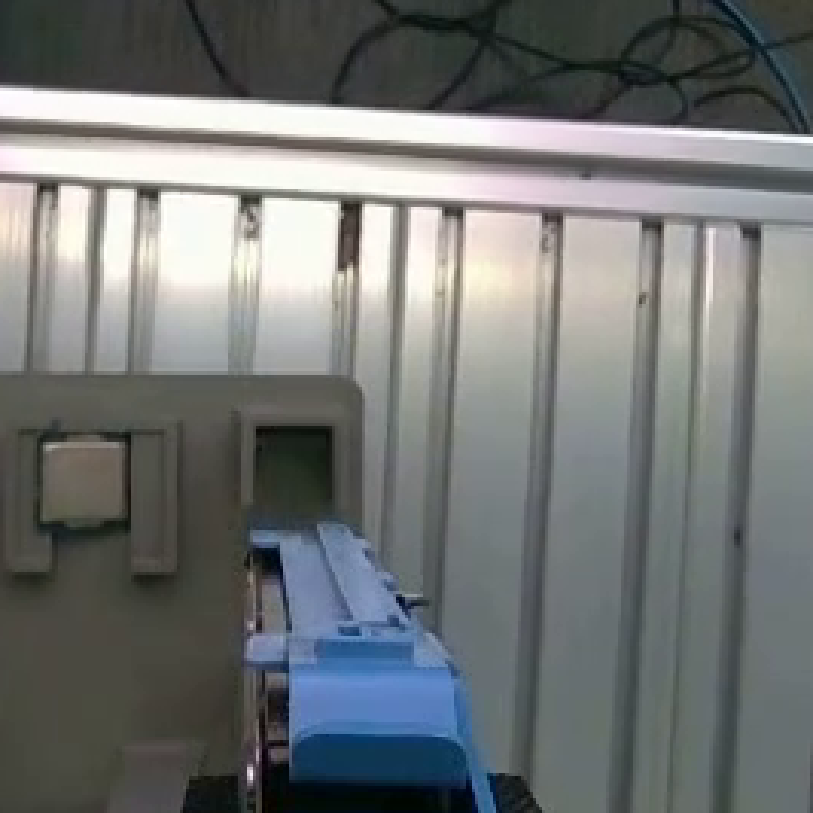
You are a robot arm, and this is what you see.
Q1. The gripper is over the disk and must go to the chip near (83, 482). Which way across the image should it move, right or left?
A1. left

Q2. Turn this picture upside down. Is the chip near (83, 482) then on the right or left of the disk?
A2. right

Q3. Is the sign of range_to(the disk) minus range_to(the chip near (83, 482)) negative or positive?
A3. negative

